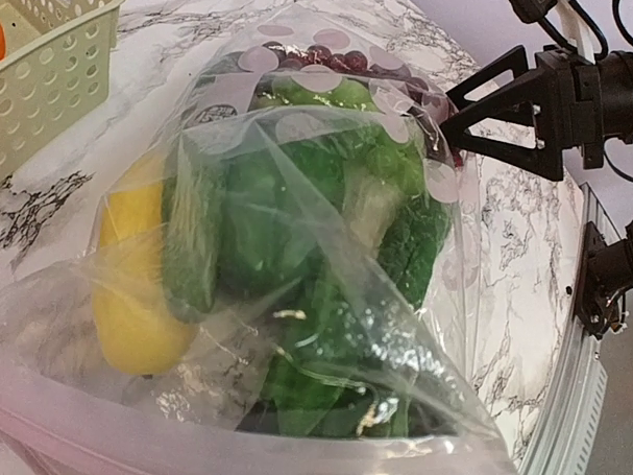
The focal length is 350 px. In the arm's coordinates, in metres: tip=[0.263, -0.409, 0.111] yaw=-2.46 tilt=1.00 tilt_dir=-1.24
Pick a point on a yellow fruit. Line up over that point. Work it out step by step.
Yellow fruit: at (140, 343)
Where the gripper would land: (259, 408)
Offset right in the image ≈ -0.063 m
Offset up in the image ≈ 0.020 m
Image right, in the arm's axes = (cos(yaw), sin(yaw)) = (cos(-2.46), sin(-2.46)) = (-0.777, -0.630)
Image up, in the arm's axes = (-sin(yaw), cos(yaw)) = (0.630, -0.777)
Move = offset right · image right + offset up · image up = -0.063 · (-0.777, -0.630) + 0.020 · (0.630, -0.777) = (0.062, 0.024) m
Goal = tip + move = (0.263, -0.409) + (0.062, 0.024) = (0.325, -0.385) m
Distance to move = √(0.062² + 0.024²) = 0.066 m
Lined up before moving (within 0.02 m)? 0.066 ≥ 0.02, so no
